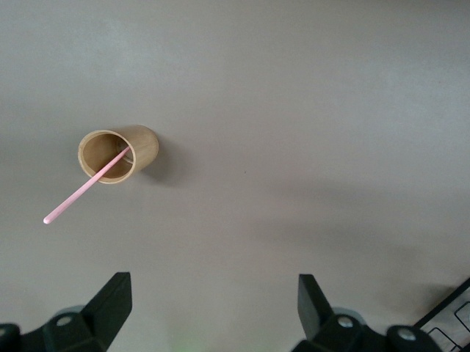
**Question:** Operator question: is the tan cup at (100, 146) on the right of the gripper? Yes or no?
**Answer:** no

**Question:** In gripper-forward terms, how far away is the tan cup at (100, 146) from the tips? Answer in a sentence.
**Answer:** The tan cup at (100, 146) lies ahead of the gripper tips, along the gripper axis, by 32.3 centimetres.

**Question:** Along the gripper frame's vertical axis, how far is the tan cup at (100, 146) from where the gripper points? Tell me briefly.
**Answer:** You'd move 7.5 centimetres up.

